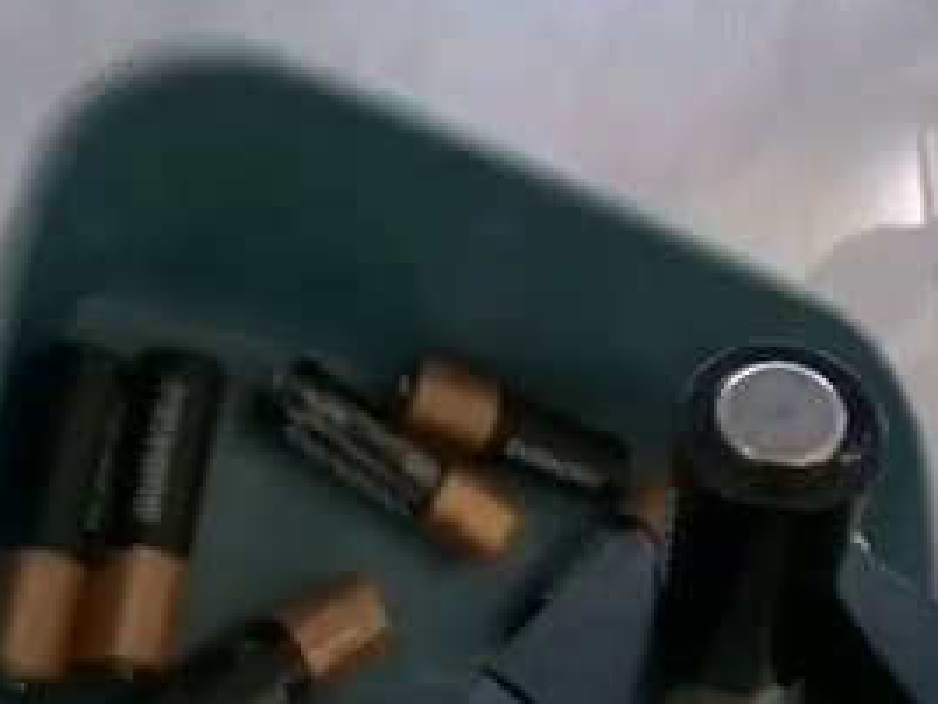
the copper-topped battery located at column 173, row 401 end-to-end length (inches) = 2
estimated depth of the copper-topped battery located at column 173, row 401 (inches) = 7
